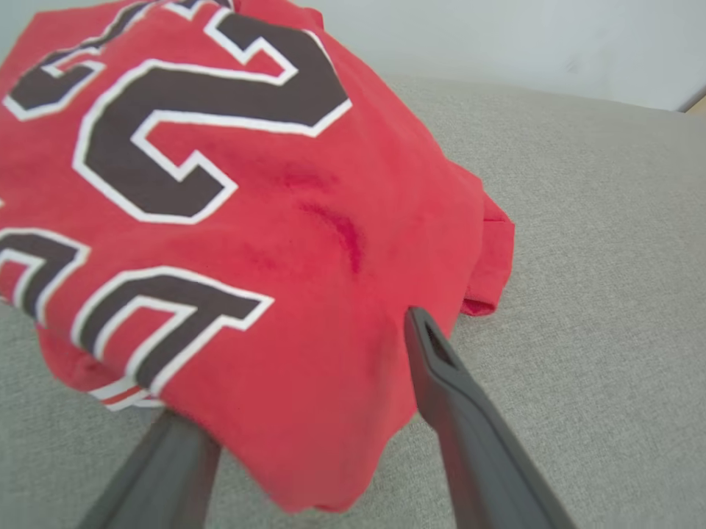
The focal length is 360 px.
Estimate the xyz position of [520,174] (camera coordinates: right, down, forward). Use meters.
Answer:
(0.130, -0.070, 0.289)

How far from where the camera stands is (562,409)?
0.600ft

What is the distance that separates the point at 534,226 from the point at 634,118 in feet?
0.88

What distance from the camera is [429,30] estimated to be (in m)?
0.47

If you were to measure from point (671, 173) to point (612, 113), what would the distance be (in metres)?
0.09

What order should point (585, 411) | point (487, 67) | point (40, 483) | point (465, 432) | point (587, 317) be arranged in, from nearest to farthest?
point (465, 432)
point (40, 483)
point (585, 411)
point (587, 317)
point (487, 67)

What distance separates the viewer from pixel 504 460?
0.06m

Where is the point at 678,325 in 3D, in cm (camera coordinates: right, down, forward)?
(21.9, 4.0, 23.7)

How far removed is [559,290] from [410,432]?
13.8 cm

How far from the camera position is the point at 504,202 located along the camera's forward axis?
264 mm

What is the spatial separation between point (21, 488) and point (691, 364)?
373 millimetres

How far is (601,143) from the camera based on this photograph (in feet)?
1.15

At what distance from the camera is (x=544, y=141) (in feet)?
1.07

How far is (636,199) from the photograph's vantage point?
31.1 cm

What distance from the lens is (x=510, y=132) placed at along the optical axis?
0.32 m

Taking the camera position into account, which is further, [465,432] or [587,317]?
[587,317]

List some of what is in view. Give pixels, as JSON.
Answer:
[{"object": "jersey", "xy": [199, 221]}]

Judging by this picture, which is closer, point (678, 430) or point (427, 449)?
point (427, 449)
